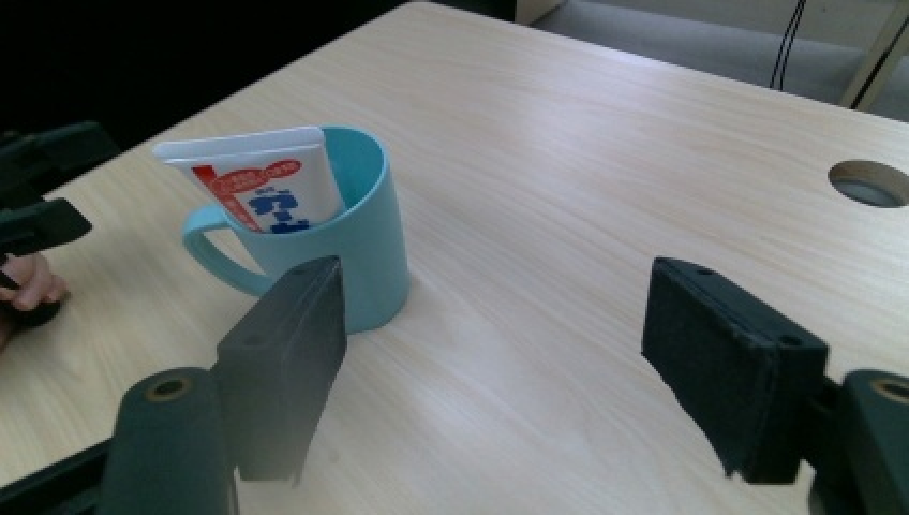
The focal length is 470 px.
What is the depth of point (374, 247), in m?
0.246
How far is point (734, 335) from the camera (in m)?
0.071
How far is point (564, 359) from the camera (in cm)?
26.4
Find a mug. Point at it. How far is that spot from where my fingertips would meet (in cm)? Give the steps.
Where the fingertips would meet: at (490, 284), depth ≈ 11.2 cm
Mug: at (361, 237), depth ≈ 23.5 cm
Forward = object depth - fingertip depth = 23.5 - 11.2 = 12.3 cm
Right of the fingertips ≈ -5.5 cm
Down from the fingertips ≈ -1.7 cm
Distance = sqrt(forward^2 + right^2 + down^2) = sqrt(12.3^2 + (-5.5)^2 + (-1.7)^2) = 13.6 cm
